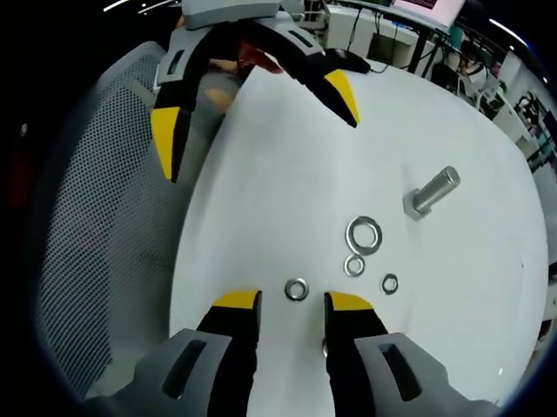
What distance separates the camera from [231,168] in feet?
0.607

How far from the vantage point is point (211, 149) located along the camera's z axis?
0.646 ft

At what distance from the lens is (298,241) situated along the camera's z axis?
0.154 metres

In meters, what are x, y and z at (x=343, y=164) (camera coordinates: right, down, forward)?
(0.060, -0.050, 0.181)

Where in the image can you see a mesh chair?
(104, 217)

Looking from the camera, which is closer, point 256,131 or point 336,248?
point 336,248

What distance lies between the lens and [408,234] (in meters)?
0.150

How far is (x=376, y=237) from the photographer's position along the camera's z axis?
150 millimetres

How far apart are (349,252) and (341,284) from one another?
0.093ft

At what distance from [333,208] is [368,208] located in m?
0.035

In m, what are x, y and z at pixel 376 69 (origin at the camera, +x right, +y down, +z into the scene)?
(0.198, -0.310, 0.274)

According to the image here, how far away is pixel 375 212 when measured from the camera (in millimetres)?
160

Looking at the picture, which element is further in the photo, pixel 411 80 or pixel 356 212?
pixel 411 80

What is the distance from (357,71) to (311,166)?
0.267 meters

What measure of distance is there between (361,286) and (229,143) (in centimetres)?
20.2

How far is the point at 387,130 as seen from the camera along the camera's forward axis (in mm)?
200

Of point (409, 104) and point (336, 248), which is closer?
point (336, 248)

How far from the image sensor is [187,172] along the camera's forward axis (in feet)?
0.607
